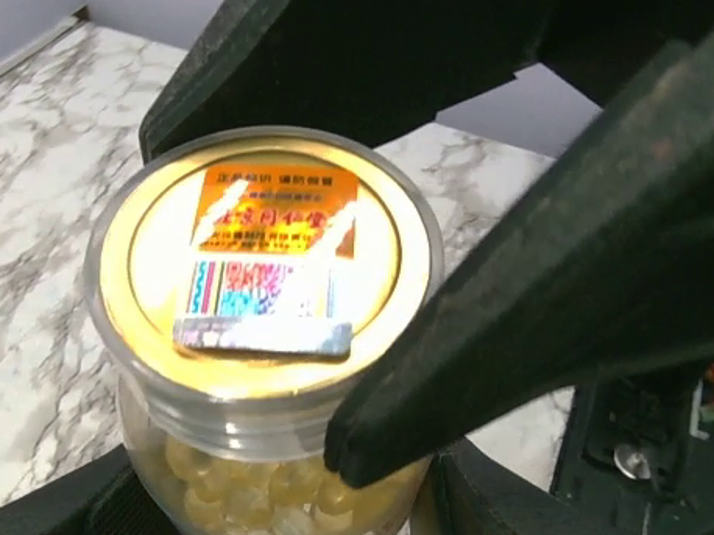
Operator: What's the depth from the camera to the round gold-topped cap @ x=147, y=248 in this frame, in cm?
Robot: 6.5
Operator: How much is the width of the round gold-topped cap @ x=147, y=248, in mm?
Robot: 35
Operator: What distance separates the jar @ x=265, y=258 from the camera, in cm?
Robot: 6.4
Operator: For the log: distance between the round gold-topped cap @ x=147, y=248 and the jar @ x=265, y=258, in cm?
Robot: 1.3
